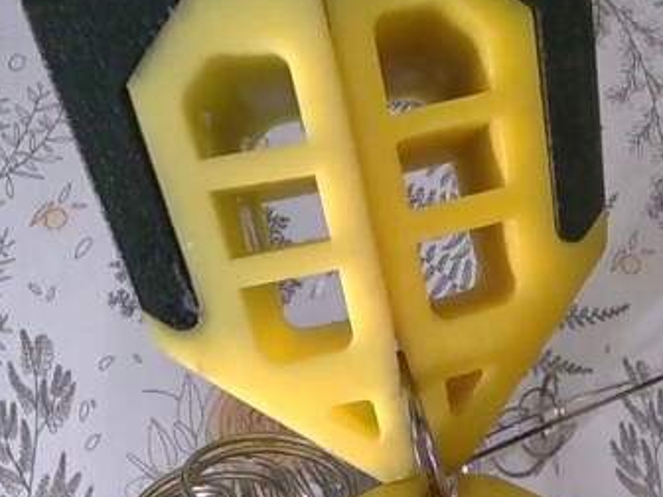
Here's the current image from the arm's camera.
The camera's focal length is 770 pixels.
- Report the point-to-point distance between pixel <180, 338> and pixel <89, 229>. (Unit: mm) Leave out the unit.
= 200
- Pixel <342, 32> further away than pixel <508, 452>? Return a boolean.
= False
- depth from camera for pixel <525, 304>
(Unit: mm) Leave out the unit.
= 86
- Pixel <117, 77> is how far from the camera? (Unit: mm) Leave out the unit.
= 76
